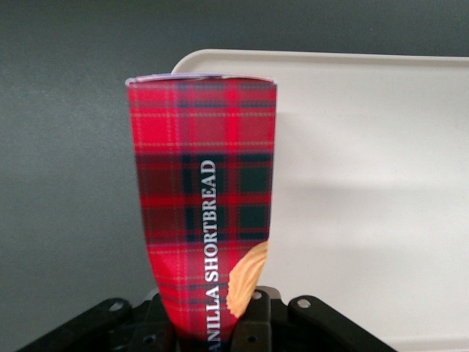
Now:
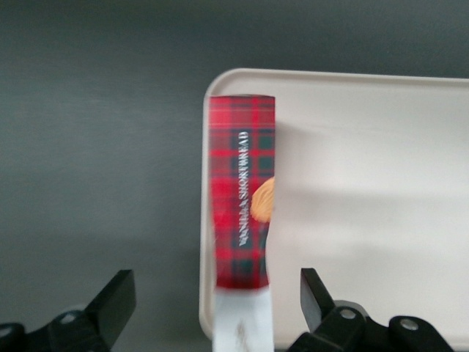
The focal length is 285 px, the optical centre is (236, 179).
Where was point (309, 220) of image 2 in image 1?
[291, 220]
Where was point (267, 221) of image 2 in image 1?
moved
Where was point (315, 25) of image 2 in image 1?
out of view
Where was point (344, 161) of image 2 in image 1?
[327, 153]
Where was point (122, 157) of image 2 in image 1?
[73, 156]
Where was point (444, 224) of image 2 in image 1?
[437, 217]
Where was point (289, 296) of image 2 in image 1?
hidden
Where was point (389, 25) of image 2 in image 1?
out of view
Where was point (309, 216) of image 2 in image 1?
[291, 216]
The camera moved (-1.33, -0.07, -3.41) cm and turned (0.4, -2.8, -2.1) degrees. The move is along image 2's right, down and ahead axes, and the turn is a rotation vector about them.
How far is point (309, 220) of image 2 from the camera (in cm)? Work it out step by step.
Same point in image 1: (291, 220)
Lens distortion: small
With the camera's turn undone = (291, 220) rotated by (-0.4, 2.8, 2.1) degrees = (304, 225)
Parallax in x = 304 - 309 = -5 px, too small to triangulate
Depth by eye ≈ 29.0 cm
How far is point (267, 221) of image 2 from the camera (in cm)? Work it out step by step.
Same point in image 1: it moved, so can't triangulate
Depth by eye ≈ 18.2 cm
